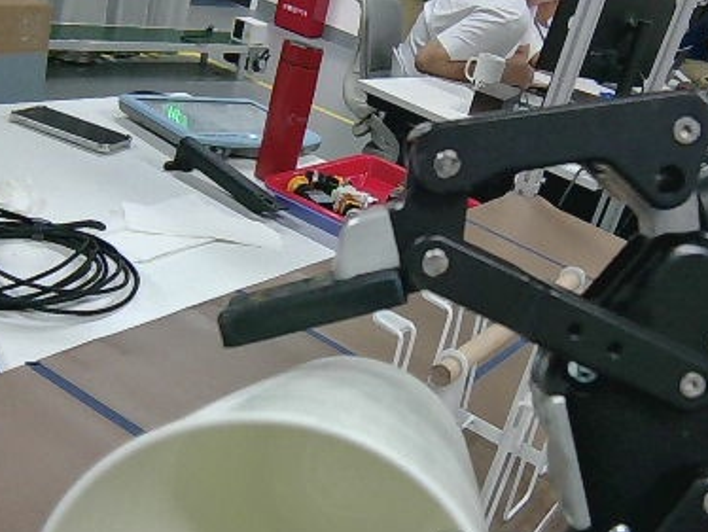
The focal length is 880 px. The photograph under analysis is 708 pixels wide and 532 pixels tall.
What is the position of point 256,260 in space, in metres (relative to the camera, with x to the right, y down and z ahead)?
(-0.124, -0.007, 1.138)

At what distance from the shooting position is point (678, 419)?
0.578 feet

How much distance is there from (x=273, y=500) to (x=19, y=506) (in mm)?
408

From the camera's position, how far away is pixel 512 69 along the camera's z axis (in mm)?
2428

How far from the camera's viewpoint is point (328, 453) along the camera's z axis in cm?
21.1

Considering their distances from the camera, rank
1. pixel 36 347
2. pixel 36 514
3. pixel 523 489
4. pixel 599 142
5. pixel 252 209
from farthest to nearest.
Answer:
pixel 252 209, pixel 36 347, pixel 523 489, pixel 36 514, pixel 599 142

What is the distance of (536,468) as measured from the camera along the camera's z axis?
2.350ft

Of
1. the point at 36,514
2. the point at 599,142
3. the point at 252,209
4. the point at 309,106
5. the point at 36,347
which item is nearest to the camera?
the point at 599,142

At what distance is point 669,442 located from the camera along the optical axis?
17.7 cm

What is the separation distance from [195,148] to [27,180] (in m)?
0.256

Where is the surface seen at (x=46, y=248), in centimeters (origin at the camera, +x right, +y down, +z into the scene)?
(-34.2, -1.9, 101.6)

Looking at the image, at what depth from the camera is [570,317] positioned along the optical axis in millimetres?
170

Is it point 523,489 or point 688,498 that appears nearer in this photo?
point 688,498

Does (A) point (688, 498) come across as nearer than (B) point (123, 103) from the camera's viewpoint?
Yes

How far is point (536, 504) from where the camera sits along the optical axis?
688 millimetres

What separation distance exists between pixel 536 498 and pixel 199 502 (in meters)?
0.549

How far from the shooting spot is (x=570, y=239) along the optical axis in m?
1.300

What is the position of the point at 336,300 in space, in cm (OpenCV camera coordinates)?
(-0.3, 0.7, 17.4)

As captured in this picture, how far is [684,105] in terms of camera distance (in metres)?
0.170

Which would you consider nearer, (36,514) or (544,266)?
(36,514)

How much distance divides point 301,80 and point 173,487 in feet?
3.902

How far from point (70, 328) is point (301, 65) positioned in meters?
0.593

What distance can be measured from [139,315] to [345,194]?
47.1cm
